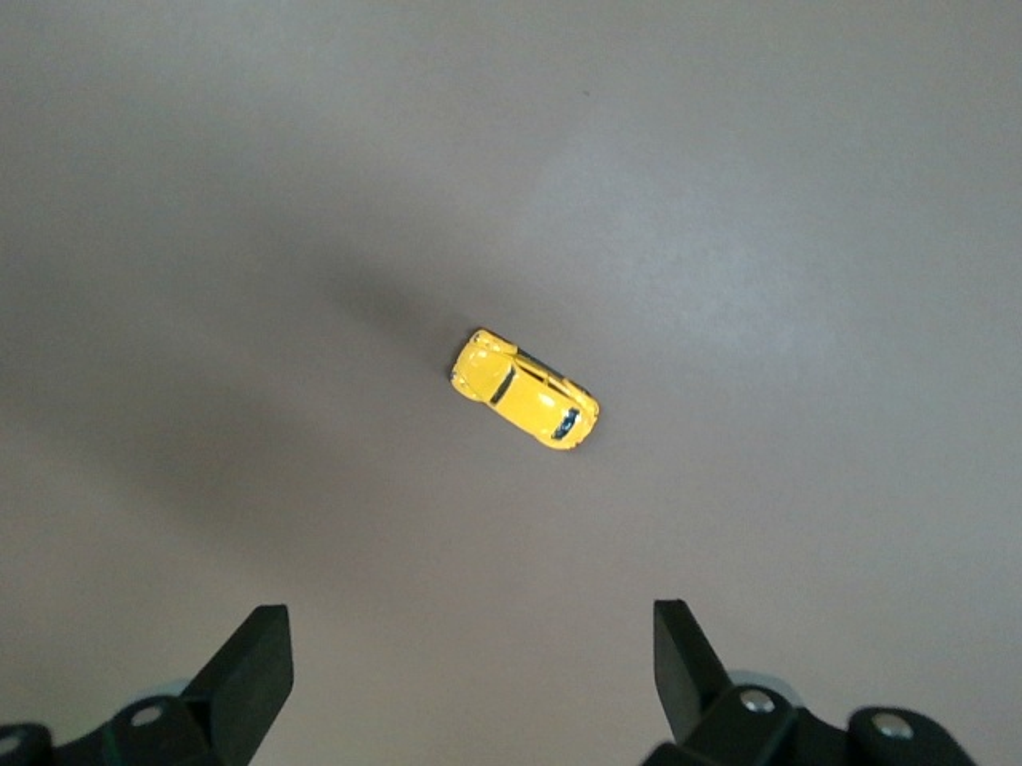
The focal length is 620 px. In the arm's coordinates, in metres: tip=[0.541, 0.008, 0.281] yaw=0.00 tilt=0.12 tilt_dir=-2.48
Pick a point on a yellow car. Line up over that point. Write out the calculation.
Yellow car: at (495, 374)
Where the gripper would land: (531, 406)
Error right in the image ~ -0.023 m
Error up in the image ~ 0.021 m
Image right, in the arm's axes = (cos(yaw), sin(yaw)) = (cos(0.00), sin(0.00)) = (1.000, 0.000)
Image up, in the arm's axes = (-sin(yaw), cos(yaw)) = (0.000, 1.000)
Move = error right * image right + error up * image up = -0.023 * (1.000, 0.000) + 0.021 * (0.000, 1.000) = (-0.023, 0.021) m
Goal = tip + move = (0.541, 0.008) + (-0.023, 0.021) = (0.518, 0.029) m
Distance to move = sqrt((-0.023)**2 + 0.021**2) = 0.031 m
Already lined up (within 0.02 m)? 0.031 >= 0.02, so no
